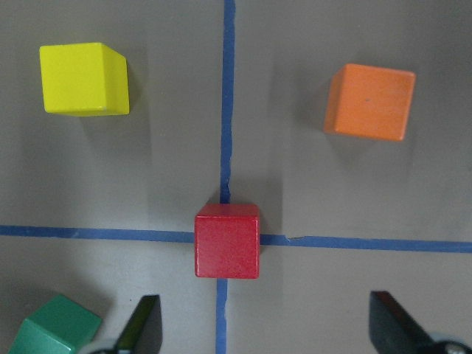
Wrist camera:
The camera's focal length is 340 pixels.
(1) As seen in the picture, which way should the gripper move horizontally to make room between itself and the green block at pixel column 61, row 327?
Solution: Right
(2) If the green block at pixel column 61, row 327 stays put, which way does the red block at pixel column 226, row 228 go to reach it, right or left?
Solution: Left
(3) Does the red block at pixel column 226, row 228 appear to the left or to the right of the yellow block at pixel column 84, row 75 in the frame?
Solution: Right
